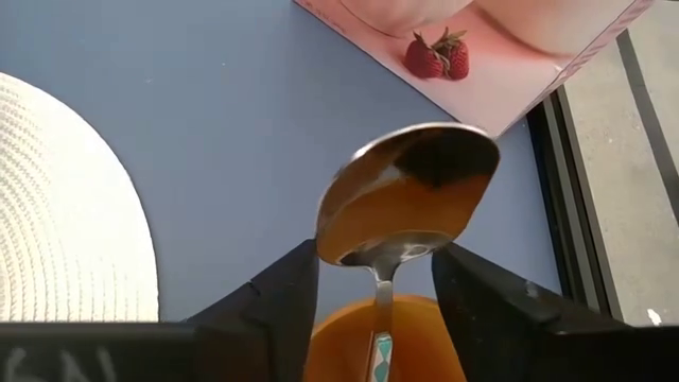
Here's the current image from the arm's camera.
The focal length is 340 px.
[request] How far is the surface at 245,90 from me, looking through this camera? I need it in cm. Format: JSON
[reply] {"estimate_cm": 23.6}
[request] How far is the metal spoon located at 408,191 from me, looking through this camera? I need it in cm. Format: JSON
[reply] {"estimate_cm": 7.7}
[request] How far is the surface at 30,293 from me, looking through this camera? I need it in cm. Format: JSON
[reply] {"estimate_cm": 17.9}
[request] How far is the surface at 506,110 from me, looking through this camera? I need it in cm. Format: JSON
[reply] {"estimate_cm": 20.9}
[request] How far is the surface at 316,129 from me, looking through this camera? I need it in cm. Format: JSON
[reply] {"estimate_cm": 22.9}
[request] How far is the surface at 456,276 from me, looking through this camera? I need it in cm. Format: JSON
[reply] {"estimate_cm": 8.6}
